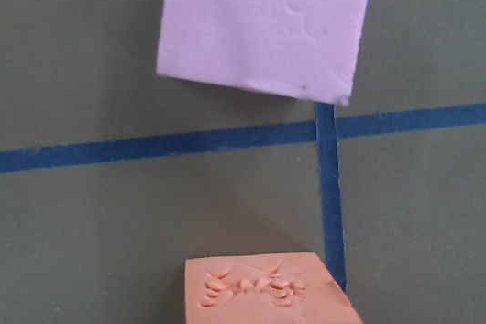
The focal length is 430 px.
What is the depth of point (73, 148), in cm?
19.1
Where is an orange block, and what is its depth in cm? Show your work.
Pixel: (281, 295)
Edge pixels: (185, 296), (345, 296)
Size in the image = 345 - 185 = 160 px
Real size ≈ 5.9 cm
Depth = focal length * real size / size in the image = 430 * 5.9 / 160 = 15.9 cm
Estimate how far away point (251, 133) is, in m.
0.195
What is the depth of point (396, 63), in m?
0.196
